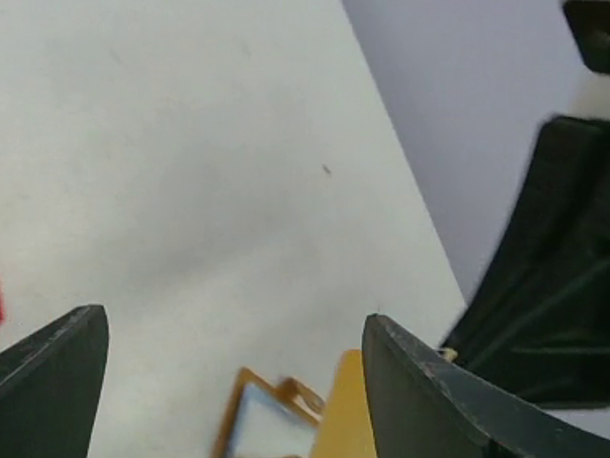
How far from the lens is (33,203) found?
1.269 feet

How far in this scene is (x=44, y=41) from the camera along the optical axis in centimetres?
43.4

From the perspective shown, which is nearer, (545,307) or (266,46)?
(545,307)

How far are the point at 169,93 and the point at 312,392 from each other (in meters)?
0.272

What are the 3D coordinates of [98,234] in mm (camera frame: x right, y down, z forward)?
(-139, 4, 418)

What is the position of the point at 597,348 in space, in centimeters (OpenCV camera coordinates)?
(10.8, 4.4, 24.2)

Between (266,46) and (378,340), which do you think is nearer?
(378,340)

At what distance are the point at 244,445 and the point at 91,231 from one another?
0.621 feet

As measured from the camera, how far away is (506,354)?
0.228 meters

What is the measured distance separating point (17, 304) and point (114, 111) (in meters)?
0.170

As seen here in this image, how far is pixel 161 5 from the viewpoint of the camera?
0.541 m

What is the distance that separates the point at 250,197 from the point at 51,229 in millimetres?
198

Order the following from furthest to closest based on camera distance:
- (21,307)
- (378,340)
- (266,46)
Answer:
(266,46), (21,307), (378,340)

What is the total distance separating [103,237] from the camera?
0.419 metres

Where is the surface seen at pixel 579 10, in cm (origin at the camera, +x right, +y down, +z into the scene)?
(9.9, -7.9, 24.2)

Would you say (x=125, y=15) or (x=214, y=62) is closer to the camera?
(x=125, y=15)

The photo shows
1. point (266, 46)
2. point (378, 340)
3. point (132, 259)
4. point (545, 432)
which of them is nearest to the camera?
point (545, 432)

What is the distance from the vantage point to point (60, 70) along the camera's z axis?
436mm

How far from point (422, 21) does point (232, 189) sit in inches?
15.64

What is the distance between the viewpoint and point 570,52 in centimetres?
72.7

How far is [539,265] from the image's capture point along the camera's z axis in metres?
0.241

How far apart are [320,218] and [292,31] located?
0.216 metres

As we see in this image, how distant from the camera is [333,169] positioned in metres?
0.669
